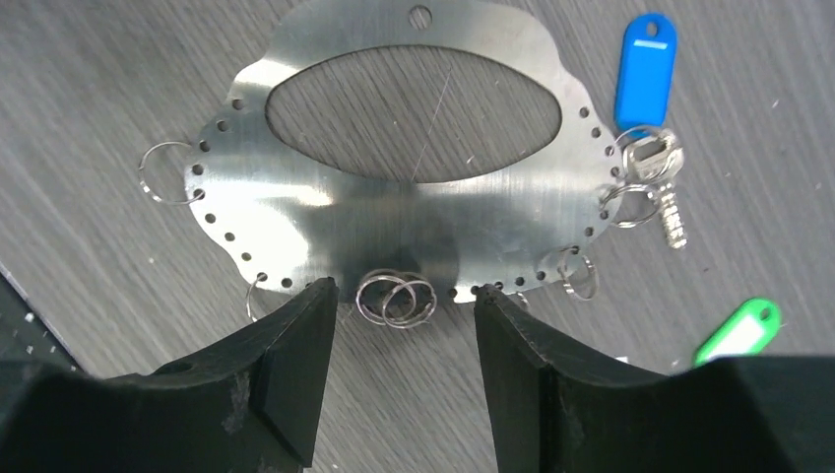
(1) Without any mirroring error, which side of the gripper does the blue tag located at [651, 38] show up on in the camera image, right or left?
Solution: Right.
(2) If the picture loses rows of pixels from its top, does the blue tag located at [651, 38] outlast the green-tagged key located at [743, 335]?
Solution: No.
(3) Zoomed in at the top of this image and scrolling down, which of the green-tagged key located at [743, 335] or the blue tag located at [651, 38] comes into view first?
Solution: The blue tag.
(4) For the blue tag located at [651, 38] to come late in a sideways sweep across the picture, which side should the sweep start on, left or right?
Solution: Left.
